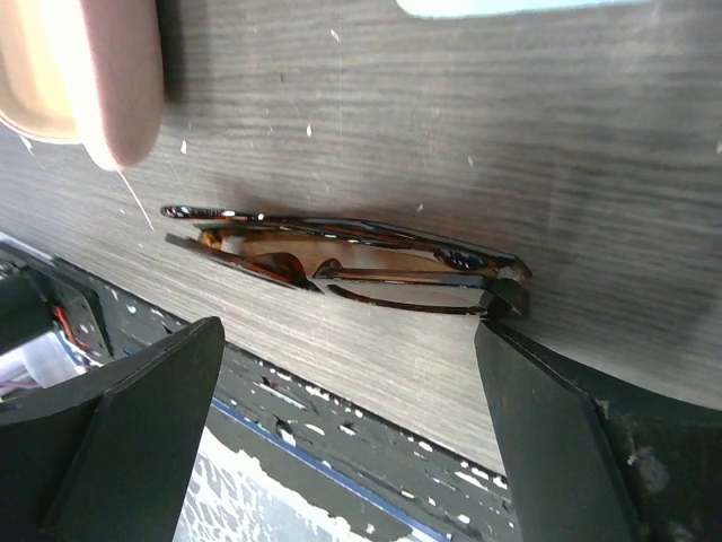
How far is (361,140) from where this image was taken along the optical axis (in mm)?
146

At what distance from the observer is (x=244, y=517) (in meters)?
0.380

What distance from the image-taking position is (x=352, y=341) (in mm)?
195

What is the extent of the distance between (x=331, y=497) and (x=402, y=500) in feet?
0.190

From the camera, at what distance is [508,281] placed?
127 mm

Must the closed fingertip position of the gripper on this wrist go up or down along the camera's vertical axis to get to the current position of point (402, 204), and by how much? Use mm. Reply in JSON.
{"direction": "up", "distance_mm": 42}

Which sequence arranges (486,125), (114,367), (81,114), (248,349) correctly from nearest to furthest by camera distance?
(114,367), (486,125), (81,114), (248,349)

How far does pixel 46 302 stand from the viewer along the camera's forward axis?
1.305 ft

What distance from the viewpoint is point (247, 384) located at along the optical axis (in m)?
0.271

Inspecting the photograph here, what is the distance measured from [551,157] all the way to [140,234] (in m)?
0.239

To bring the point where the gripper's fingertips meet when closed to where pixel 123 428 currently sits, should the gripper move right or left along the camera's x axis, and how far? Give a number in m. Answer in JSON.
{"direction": "left", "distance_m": 0.044}

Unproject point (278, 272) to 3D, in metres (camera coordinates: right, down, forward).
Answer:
(-0.030, -0.001, 0.171)

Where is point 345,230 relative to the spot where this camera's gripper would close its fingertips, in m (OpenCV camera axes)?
(-0.001, -0.034, 0.013)

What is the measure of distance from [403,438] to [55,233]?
1.070 ft

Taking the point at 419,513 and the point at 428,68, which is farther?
the point at 419,513

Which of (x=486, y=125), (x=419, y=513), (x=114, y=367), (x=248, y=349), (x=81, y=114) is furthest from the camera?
(x=248, y=349)

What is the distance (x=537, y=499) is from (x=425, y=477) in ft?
0.370

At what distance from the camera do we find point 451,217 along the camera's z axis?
0.456ft

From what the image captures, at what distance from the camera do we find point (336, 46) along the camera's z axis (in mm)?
136

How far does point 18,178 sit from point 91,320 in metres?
0.126

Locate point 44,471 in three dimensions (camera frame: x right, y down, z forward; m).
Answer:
(-0.046, 0.029, 0.065)

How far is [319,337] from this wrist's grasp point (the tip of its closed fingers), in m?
0.060

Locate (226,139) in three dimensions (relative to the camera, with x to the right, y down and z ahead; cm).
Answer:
(-5.4, -5.7, 18.5)

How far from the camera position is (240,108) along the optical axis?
172 mm

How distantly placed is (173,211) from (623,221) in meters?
0.193

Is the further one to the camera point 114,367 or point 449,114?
point 449,114

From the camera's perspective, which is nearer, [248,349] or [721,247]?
[721,247]
